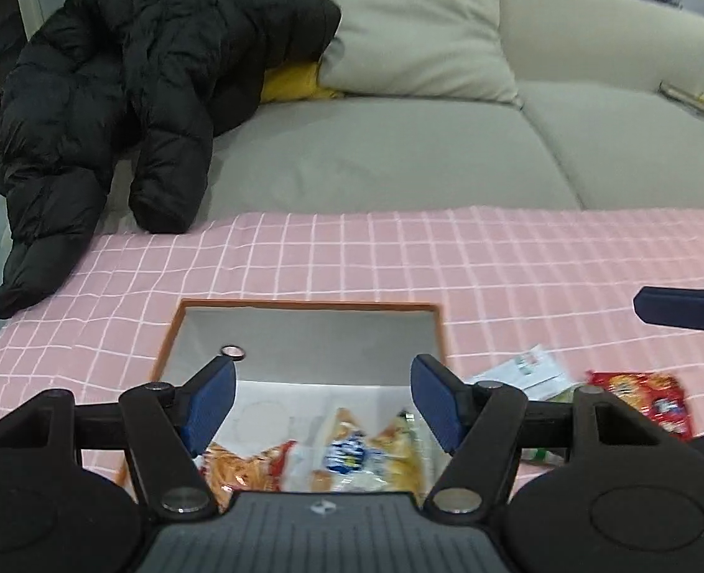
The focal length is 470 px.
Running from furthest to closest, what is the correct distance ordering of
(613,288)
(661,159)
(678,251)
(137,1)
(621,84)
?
(621,84)
(661,159)
(137,1)
(678,251)
(613,288)

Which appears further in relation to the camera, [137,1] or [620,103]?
[620,103]

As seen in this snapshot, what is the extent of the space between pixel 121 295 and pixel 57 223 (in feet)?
0.51

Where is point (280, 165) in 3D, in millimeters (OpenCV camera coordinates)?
(-117, -196, 735)

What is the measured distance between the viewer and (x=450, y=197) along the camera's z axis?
678 millimetres

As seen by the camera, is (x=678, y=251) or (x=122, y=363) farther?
(x=678, y=251)

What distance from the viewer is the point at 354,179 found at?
0.70 m

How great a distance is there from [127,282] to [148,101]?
28.2cm

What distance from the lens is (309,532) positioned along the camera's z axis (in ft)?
0.17

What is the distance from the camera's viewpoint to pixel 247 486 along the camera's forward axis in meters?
0.32

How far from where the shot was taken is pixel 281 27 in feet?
2.39

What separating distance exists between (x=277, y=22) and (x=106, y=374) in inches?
25.21

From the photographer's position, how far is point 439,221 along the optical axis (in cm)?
63.0

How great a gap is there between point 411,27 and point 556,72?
47.9 cm

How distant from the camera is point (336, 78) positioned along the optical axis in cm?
87.6

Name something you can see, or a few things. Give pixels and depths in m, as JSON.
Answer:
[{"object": "white-green wrapper", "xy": [522, 367], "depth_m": 0.442}, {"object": "red snack packet", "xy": [643, 398], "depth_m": 0.383}, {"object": "pink checked tablecloth", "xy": [382, 256], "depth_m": 0.574}, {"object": "blue label", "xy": [357, 451], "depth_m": 0.336}, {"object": "orange-red snack bag", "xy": [246, 466], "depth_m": 0.331}, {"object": "orange-rimmed storage box", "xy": [308, 309], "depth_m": 0.368}]

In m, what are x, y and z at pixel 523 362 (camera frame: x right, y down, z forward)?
(0.176, 0.079, 0.449)

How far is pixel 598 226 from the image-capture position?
24.61 inches
